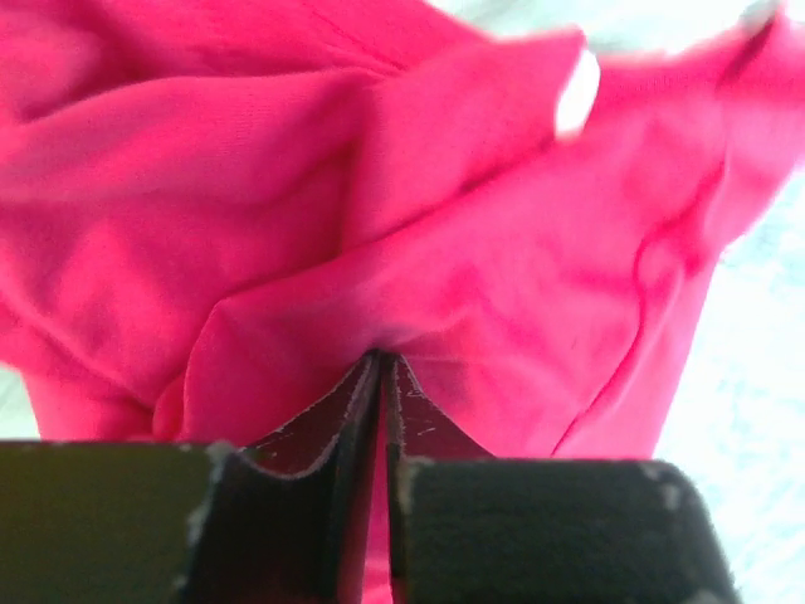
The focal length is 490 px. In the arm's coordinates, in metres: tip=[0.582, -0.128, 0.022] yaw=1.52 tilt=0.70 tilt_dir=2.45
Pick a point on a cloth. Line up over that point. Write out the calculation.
Cloth: at (258, 194)
Where the gripper would land: (379, 362)
Offset right in the picture ≈ -0.032 m
Offset up in the picture ≈ 0.051 m
Picture right, in the arm's axes = (cos(yaw), sin(yaw)) = (cos(1.52), sin(1.52)) = (0.051, 0.999)
Picture up, in the arm's axes = (-sin(yaw), cos(yaw)) = (-0.999, 0.051)
Move = offset right · picture right + offset up · picture up = -0.032 · (0.051, 0.999) + 0.051 · (-0.999, 0.051) = (-0.053, -0.029) m
Goal = tip + move = (0.582, -0.128) + (-0.053, -0.029) = (0.529, -0.157) m
Length of the move = √((-0.053)² + (-0.029)²) = 0.060 m
Lined up before moving (within 0.02 m)? 0.060 ≥ 0.02, so no
